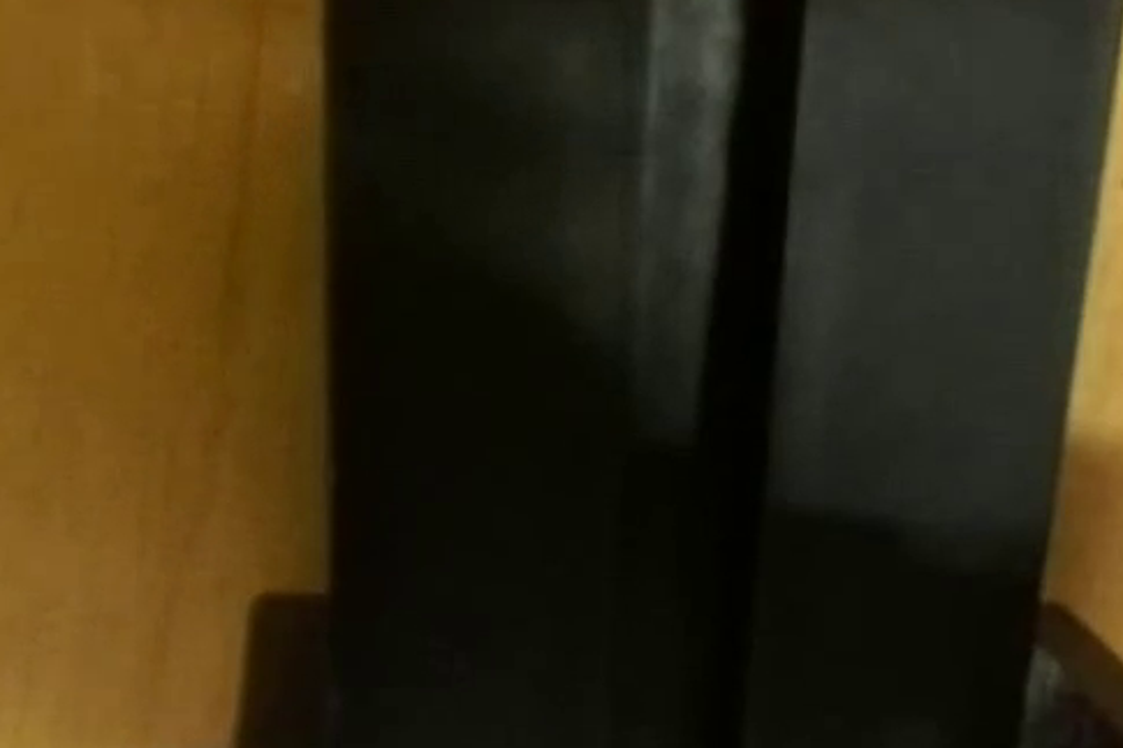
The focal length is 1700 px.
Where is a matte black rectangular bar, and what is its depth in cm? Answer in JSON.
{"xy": [964, 33], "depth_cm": 12.9}
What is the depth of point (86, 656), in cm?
17.6
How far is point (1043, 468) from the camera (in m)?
0.141
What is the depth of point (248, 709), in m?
0.140
